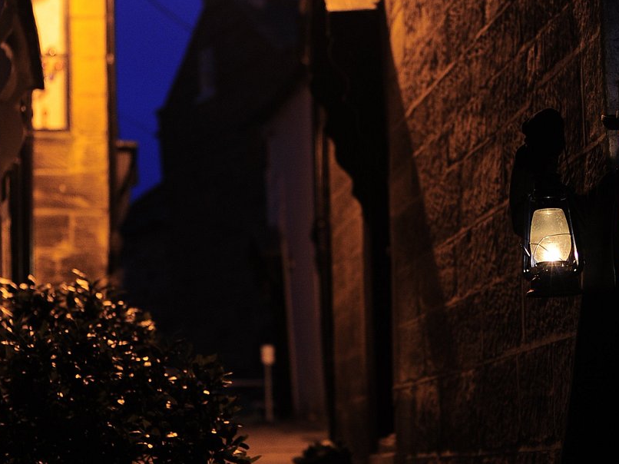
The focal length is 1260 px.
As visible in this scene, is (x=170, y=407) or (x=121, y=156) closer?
(x=170, y=407)

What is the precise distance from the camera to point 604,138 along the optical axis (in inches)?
191

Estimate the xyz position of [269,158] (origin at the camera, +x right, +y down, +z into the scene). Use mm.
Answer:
(-716, -1332, 22913)

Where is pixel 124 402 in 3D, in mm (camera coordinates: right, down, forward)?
(-840, 778, 5771)

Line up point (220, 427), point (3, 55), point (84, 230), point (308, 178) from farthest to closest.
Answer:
point (308, 178), point (84, 230), point (3, 55), point (220, 427)

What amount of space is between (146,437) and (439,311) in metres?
2.46

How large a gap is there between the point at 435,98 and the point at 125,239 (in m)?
25.9

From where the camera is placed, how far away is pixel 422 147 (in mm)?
8133

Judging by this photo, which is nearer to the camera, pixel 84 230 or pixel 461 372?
pixel 461 372

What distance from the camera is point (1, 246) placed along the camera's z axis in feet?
28.3

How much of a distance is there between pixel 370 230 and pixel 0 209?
127 inches

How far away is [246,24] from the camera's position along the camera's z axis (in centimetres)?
2891

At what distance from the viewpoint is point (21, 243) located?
1068 centimetres

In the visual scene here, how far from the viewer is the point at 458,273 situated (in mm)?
7138

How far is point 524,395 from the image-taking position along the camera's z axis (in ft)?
19.4

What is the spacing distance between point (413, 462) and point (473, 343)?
1734mm

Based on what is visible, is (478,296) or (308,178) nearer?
(478,296)

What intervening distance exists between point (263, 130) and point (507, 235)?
17.1 m

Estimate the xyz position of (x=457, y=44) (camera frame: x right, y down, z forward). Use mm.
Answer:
(842, -1066, 7148)

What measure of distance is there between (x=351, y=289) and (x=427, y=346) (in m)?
3.48

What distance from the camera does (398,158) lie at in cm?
884

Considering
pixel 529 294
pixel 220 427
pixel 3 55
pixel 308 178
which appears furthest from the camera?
pixel 308 178

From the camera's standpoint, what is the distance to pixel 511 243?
6019mm
